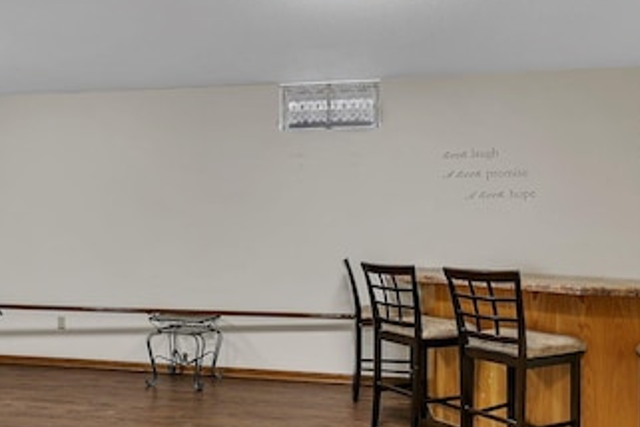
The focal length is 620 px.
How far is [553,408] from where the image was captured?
138 inches

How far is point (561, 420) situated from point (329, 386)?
78.4 inches

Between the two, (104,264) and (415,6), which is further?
(104,264)

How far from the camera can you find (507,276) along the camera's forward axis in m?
3.14

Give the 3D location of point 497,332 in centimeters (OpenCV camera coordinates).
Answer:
(88, 61, 327)

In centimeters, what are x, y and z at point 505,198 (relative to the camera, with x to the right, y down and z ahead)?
(143, -11, 515)

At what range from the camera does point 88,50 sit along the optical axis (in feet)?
13.9

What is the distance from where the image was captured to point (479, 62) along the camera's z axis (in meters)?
4.87

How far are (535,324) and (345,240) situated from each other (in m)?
1.94

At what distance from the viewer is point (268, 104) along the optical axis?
534 centimetres

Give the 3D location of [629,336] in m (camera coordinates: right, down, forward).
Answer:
(1.57, 0.64, 3.42)

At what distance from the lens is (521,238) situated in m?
5.12

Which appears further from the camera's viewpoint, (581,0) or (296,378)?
(296,378)

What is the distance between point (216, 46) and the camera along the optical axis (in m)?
4.26

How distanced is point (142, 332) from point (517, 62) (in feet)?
12.3

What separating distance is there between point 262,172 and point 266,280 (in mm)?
927

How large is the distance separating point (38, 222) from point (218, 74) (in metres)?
2.18

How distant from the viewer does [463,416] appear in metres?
3.38

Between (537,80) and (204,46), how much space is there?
2.65m

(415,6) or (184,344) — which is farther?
(184,344)

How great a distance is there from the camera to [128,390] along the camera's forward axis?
4638 millimetres
